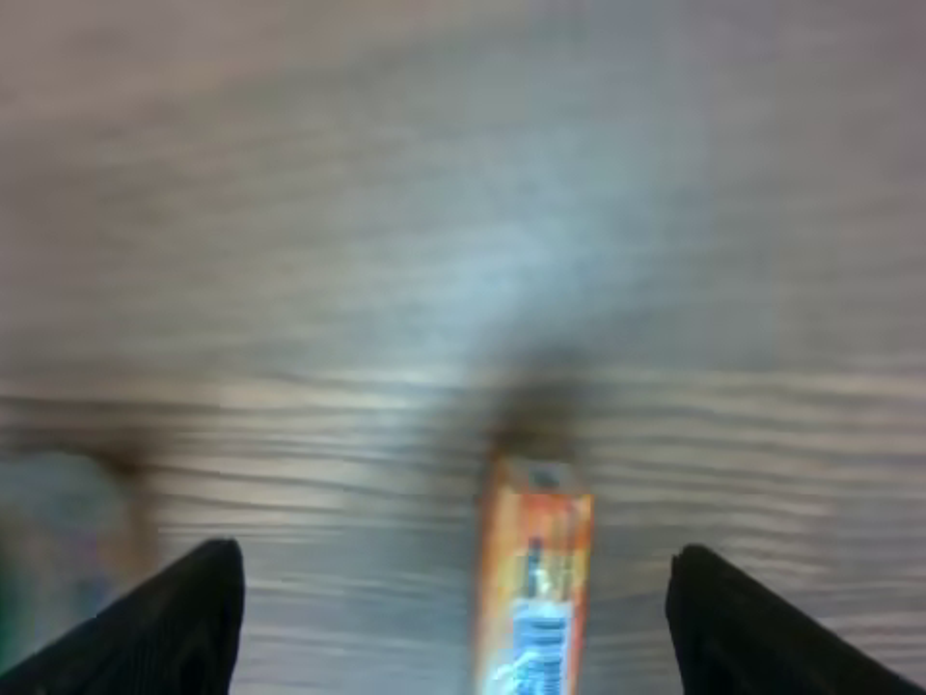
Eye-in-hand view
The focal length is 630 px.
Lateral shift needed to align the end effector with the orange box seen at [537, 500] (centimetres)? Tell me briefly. From here, 1.8 cm to the right.
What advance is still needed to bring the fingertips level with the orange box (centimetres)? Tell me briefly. Roughly 5.1 cm ahead of the tips.
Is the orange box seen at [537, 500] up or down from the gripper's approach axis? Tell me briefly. Go down.
